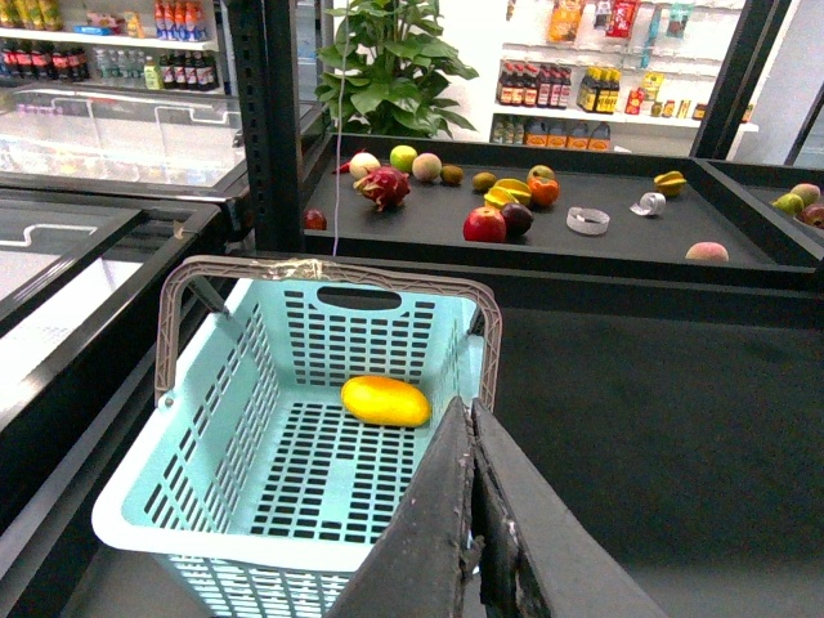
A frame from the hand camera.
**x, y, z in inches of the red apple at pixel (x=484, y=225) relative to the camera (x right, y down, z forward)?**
(6.4, -7.9, 45.1)

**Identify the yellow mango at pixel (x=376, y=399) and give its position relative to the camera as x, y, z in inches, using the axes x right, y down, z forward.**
(-1.8, 4.3, 26.4)

